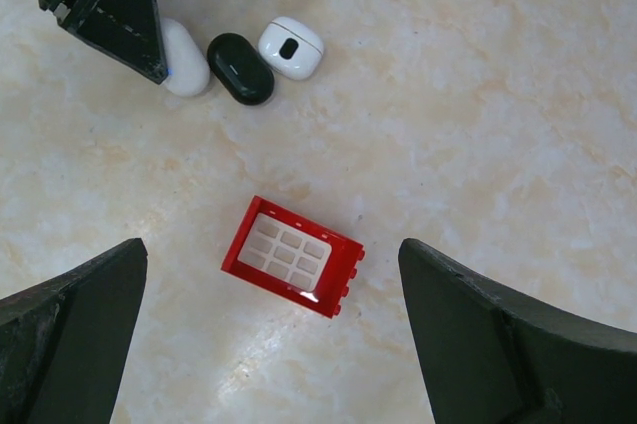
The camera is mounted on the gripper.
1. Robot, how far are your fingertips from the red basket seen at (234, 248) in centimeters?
20
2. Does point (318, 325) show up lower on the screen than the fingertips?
yes
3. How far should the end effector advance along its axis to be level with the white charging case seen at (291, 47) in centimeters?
24
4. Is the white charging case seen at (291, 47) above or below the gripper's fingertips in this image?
above
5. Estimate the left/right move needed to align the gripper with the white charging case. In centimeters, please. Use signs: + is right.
1
